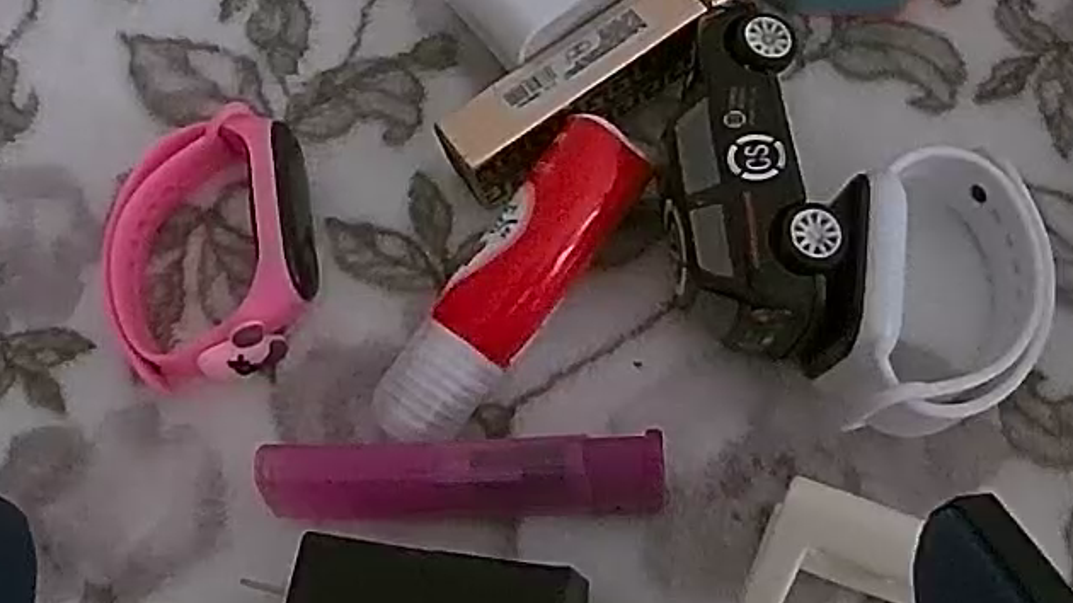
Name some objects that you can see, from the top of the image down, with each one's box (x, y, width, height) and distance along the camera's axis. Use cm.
- black toy car: [661, 3, 206, 368], 18.3 cm
- pink wristband: [102, 104, 216, 286], 21.6 cm
- red tube: [375, 116, 276, 323], 20.7 cm
- white watch: [816, 145, 240, 293], 20.5 cm
- purple marker: [254, 429, 410, 92], 18.8 cm

